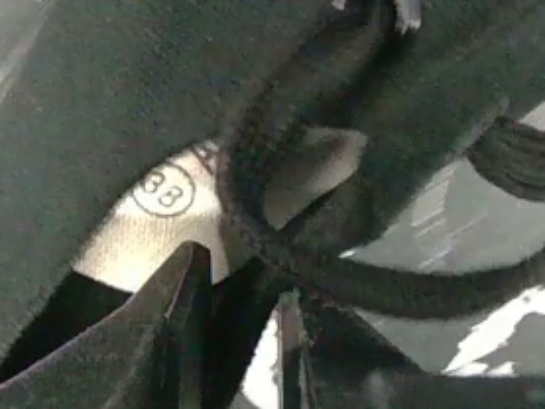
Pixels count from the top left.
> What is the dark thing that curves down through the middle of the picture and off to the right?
It is a thick dark cord or lace.
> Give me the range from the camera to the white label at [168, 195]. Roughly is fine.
It's about 125 mm away.
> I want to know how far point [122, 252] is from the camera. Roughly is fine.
Maybe 131 mm.
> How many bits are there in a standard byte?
There are eight bits in a standard byte.
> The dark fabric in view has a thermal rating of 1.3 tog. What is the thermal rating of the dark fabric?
1.3 tog
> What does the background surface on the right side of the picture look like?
It is a grey surface with bright, shiny reflections.
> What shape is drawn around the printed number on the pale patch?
A circle is drawn around the number.
